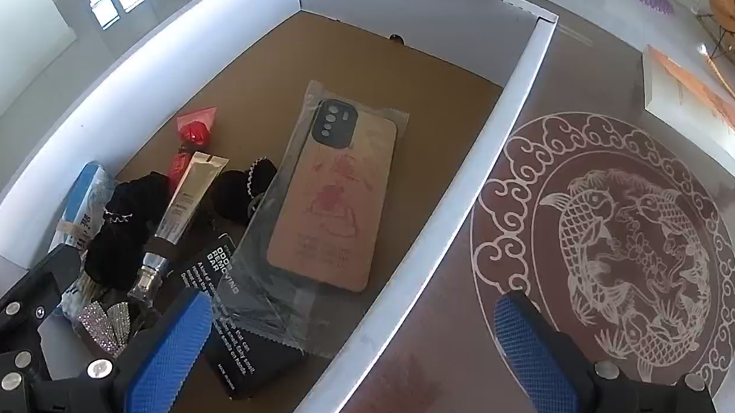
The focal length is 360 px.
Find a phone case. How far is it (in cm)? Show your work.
Location: (326, 229)
Opposite edges: (291, 178), (382, 208)
Apparent size = √((382 − 291)² + (208 − 178)²) = 96 px
Real size ≈ 7.2 cm
Depth = focal length × real size ÷ apparent size = 360 × 7.2 ÷ 96 = 27.0 cm
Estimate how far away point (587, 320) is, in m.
0.244
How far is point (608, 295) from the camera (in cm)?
25.1
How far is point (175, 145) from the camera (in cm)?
33.5
